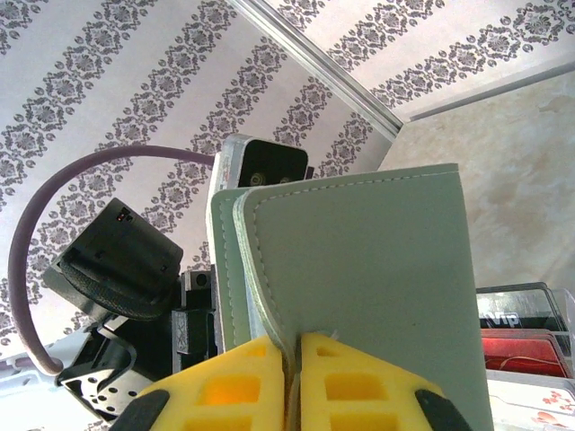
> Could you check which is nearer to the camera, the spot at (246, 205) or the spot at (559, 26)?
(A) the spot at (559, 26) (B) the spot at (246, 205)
B
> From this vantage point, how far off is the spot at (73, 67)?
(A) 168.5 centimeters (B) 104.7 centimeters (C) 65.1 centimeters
C
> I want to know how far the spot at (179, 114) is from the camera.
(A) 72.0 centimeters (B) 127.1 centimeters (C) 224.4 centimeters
A
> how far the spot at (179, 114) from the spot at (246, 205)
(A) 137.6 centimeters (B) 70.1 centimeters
B
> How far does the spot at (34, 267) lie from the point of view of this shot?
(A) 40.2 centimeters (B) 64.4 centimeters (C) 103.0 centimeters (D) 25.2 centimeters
B
